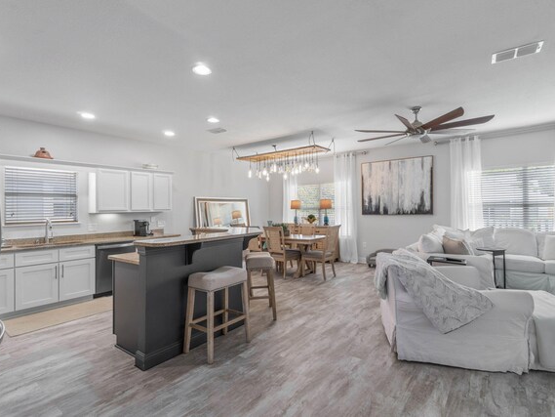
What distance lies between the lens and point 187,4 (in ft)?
6.54

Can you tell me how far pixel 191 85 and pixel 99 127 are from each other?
2.41m

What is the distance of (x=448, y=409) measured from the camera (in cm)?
196

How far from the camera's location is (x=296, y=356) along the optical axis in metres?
2.70

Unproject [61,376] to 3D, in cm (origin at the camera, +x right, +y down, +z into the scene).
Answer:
(-171, 133, 244)

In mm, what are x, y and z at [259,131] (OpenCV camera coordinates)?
(-294, -1297, 5134)

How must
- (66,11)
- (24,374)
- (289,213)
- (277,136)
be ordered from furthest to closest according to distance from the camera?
(289,213) > (277,136) > (24,374) > (66,11)

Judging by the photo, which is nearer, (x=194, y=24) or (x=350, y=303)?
(x=194, y=24)

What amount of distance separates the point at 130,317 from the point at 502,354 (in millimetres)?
3114

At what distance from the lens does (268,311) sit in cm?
388

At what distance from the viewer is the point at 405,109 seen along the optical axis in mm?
4065

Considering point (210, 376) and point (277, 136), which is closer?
point (210, 376)

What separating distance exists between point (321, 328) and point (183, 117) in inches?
131

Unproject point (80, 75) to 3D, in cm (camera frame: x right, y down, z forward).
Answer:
(-191, -128, 298)

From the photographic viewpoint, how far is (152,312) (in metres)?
2.63

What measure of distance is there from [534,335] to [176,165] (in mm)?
6002

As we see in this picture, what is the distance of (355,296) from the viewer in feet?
14.6

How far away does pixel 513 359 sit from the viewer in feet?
7.64

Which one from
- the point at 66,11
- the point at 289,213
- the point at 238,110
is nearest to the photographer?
the point at 66,11

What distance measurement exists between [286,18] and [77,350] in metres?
3.39

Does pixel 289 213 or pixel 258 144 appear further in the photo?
pixel 289 213

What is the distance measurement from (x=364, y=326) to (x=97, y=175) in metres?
4.48

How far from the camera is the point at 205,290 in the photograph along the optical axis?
2685mm
